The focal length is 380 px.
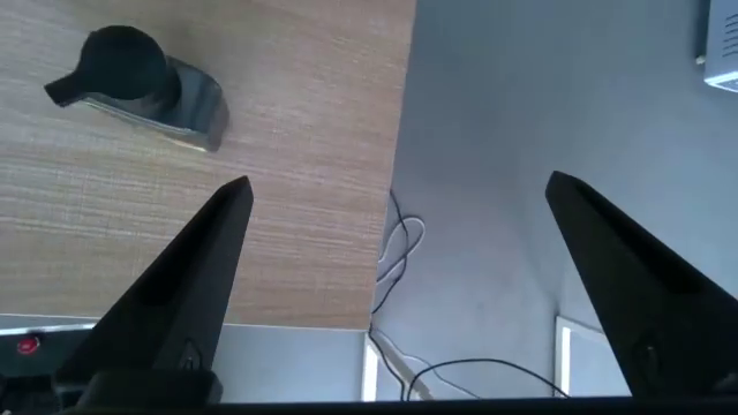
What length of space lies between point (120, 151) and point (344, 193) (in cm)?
17.0

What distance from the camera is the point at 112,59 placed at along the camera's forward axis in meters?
0.162

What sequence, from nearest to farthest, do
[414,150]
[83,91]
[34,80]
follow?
[83,91] → [34,80] → [414,150]

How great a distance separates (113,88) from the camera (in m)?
0.163

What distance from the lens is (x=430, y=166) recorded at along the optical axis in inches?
44.99

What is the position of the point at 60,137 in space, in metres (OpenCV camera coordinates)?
(-0.214, -0.047, 0.259)

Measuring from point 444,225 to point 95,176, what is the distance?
997 mm

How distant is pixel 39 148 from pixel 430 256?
1.003m

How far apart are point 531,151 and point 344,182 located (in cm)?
110.6

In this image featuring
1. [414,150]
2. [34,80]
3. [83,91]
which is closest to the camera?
[83,91]

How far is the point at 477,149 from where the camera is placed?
1194mm

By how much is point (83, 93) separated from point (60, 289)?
176 mm

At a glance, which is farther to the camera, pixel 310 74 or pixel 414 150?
pixel 414 150

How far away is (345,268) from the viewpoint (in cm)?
32.6

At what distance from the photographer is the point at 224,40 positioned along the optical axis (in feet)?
0.951

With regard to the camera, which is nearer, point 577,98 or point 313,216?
point 313,216

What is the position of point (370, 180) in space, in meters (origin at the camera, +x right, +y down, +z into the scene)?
(0.002, -0.022, 0.330)

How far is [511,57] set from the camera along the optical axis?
1.224 m

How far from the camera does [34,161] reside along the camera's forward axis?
0.837ft

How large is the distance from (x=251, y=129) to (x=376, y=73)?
117 mm

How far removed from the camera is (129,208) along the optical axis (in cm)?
27.4

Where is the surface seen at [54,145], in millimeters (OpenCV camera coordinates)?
(-218, -41, 259)

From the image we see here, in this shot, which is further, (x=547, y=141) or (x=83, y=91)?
(x=547, y=141)
